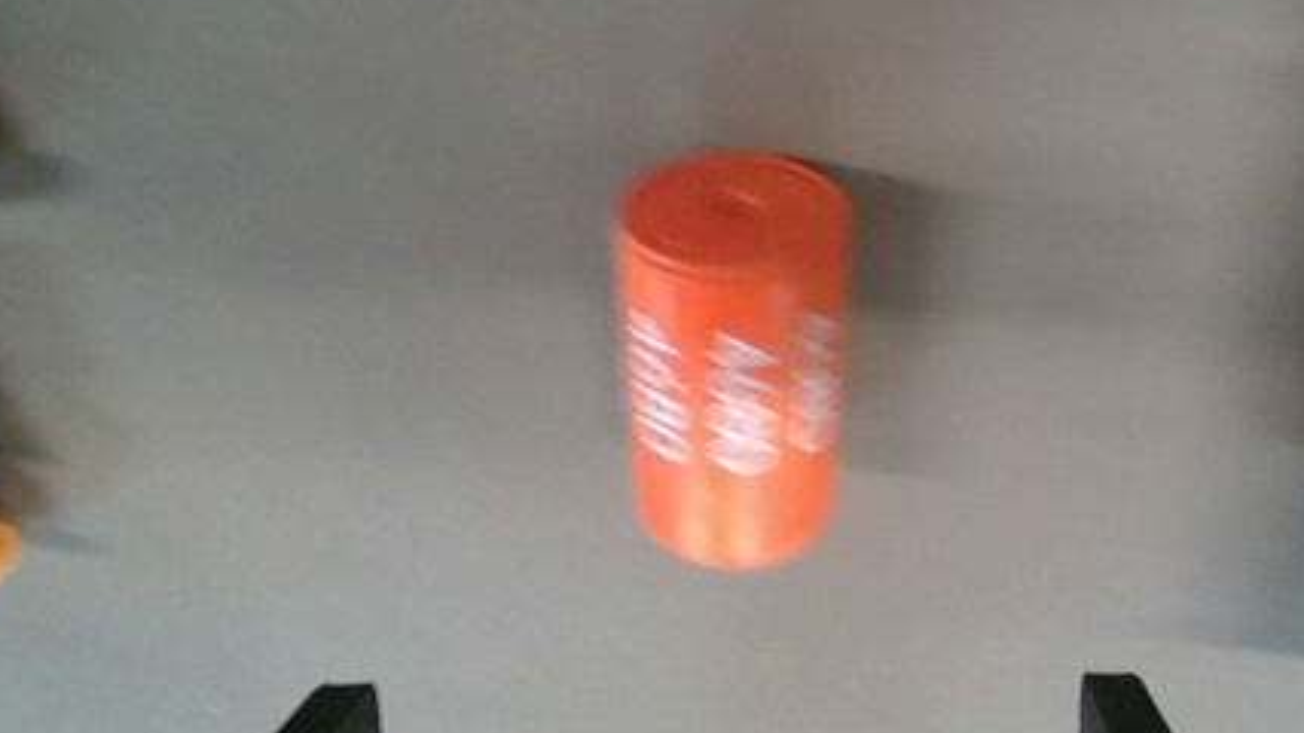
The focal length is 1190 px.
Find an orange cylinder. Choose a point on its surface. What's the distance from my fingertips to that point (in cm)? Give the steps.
Where the fingertips would meet: pixel (738, 705), depth ≈ 16.4 cm
Orange cylinder: pixel (734, 355), depth ≈ 23.0 cm
Ahead = object depth − fingertip depth = 23.0 − 16.4 = 6.6 cm
Right of the fingertips ≈ -0.5 cm
Down from the fingertips ≈ -4.3 cm
Straight-line distance = √(ahead² + right² + down²) = √(6.6² + (-0.5)² + (-4.3)²) = 7.9 cm
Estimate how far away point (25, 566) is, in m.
0.388
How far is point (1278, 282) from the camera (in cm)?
24.8
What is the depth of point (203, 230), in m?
0.294
